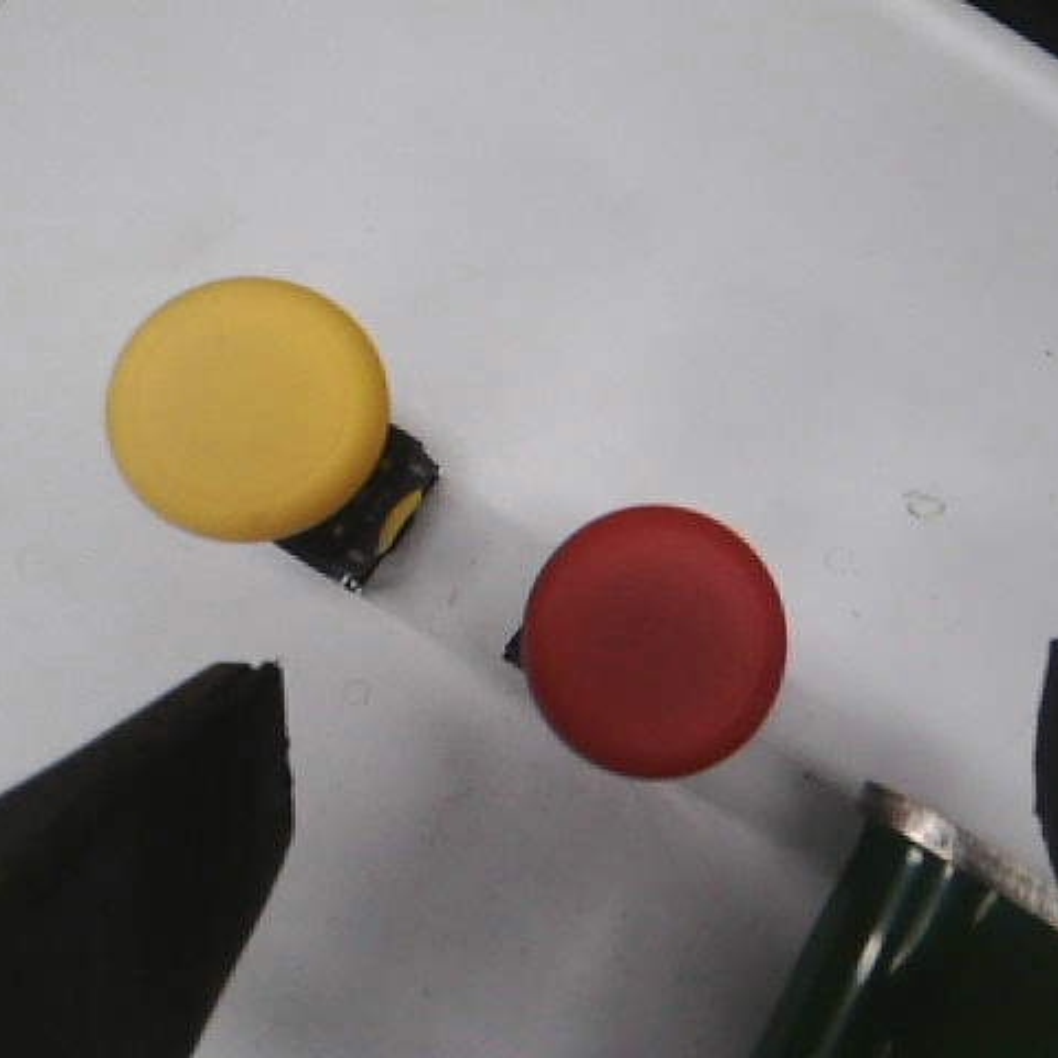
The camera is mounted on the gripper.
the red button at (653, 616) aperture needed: 0.038m
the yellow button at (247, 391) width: 0.038m
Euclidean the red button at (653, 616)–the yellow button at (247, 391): 0.066m
